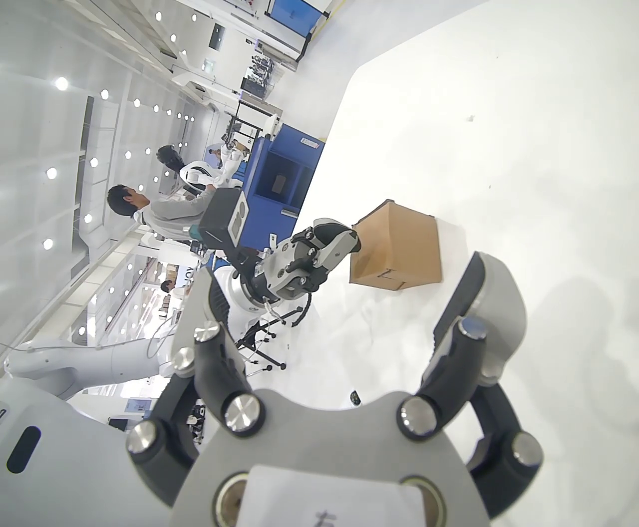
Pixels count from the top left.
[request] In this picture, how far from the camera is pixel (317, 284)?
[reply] 265 mm
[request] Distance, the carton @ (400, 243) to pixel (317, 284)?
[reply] 101 mm
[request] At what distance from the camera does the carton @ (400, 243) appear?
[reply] 267 mm
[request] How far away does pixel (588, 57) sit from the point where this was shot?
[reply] 198 mm
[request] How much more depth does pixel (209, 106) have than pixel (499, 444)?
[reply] 5359 mm
